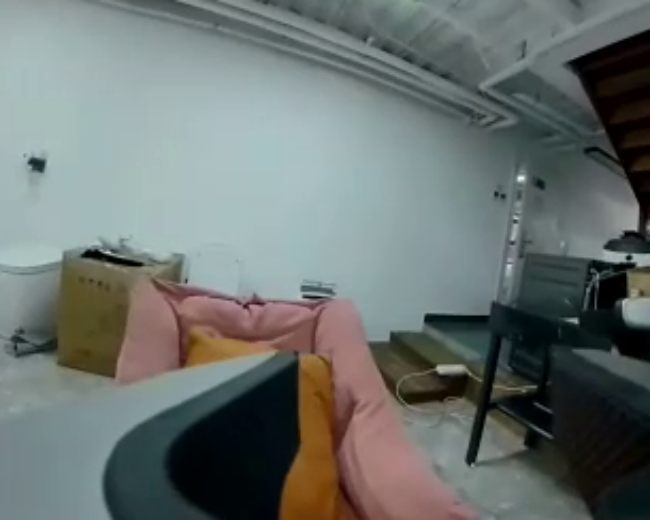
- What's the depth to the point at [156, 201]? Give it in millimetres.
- 2497 mm.
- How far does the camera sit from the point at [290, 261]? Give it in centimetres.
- I'd say 278.9 cm.
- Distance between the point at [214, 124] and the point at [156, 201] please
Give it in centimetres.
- Estimated: 74.5 cm.
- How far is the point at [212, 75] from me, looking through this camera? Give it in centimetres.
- Around 246.1 cm.
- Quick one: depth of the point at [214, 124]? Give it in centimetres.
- 252.3 cm.
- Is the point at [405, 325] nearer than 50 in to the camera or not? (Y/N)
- N.
